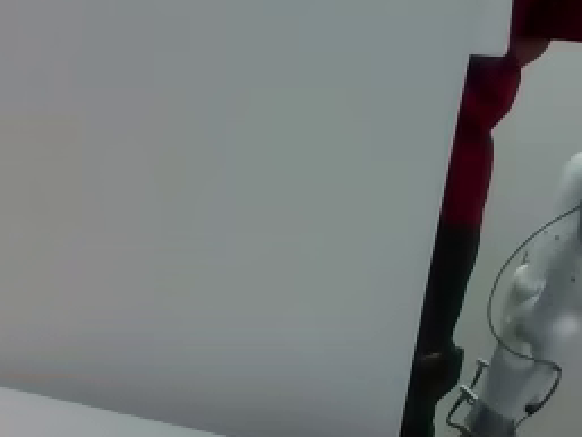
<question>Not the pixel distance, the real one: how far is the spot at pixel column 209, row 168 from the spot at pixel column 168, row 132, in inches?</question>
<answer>It's about 1.2 inches.</answer>
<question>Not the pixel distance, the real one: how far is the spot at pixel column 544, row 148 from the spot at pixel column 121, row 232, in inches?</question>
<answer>It's about 62.3 inches.</answer>
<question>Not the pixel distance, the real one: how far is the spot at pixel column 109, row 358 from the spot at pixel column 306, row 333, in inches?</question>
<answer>It's about 4.5 inches.</answer>
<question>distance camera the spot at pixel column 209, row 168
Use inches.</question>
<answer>Somewhere near 30.3 inches.</answer>
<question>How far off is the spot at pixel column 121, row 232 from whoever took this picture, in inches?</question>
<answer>That's 30.6 inches.</answer>
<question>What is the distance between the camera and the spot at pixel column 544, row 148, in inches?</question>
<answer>I'd say 89.4 inches.</answer>
